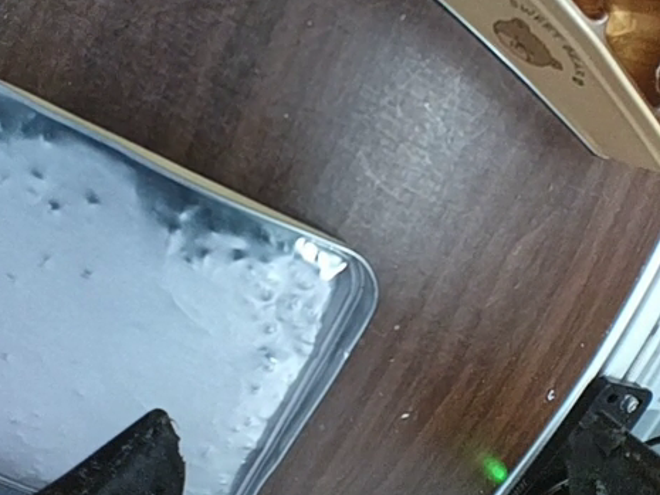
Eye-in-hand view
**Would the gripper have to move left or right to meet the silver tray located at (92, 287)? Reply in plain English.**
From what I can see, left.

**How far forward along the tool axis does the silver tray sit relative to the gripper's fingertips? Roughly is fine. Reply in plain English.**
Looks like 58 millimeters.

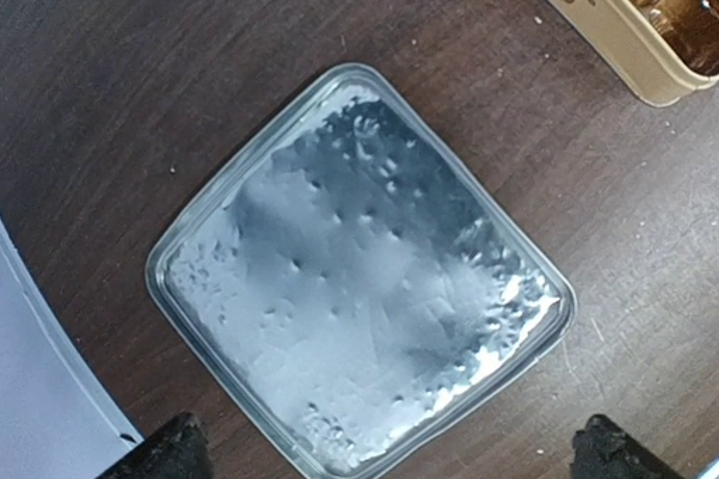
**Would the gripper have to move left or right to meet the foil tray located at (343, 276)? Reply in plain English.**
From what I can see, left.

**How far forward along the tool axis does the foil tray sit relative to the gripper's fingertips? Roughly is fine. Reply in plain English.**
Looks like 150 millimeters.

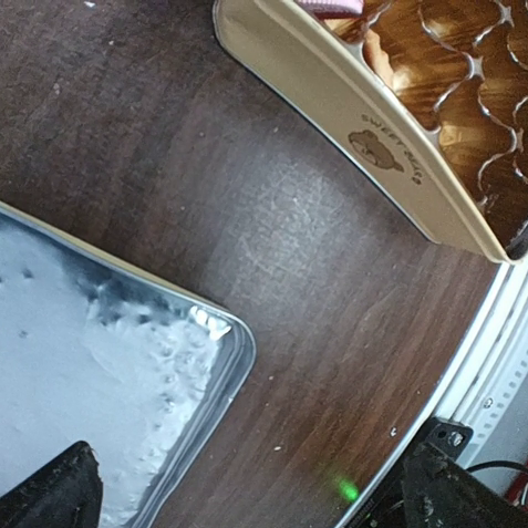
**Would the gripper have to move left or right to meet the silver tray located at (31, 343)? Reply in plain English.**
From what I can see, left.

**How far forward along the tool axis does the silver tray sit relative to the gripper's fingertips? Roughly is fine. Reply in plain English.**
Looks like 56 millimeters.

